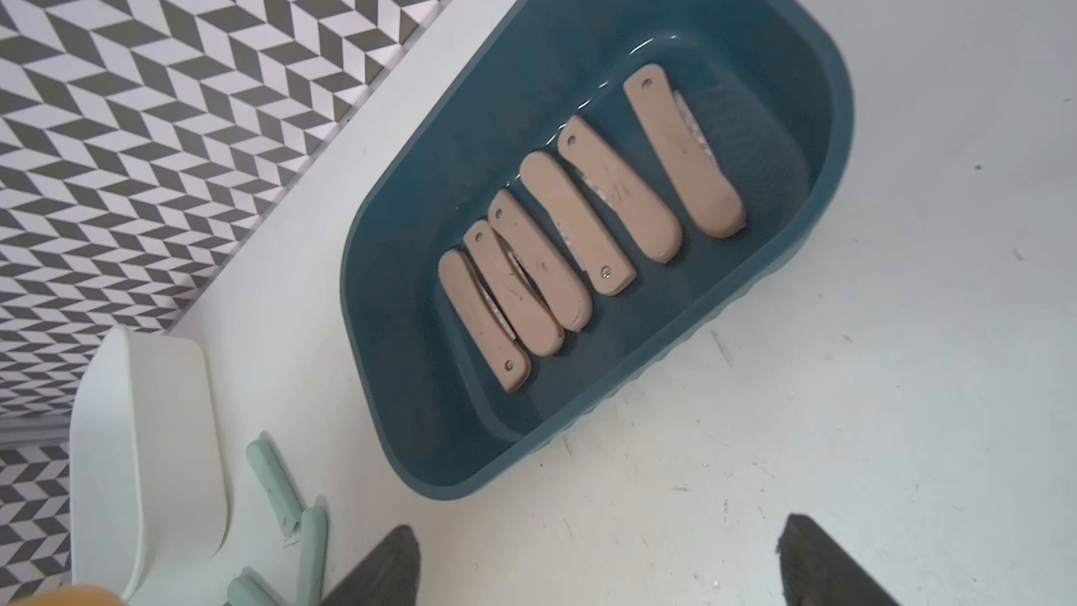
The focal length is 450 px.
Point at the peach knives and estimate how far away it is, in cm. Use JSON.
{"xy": [576, 219], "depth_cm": 24.7}
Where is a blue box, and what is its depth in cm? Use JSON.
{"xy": [590, 16], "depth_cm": 23.4}
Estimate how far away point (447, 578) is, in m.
0.261
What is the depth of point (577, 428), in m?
0.234
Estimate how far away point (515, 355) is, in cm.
25.6
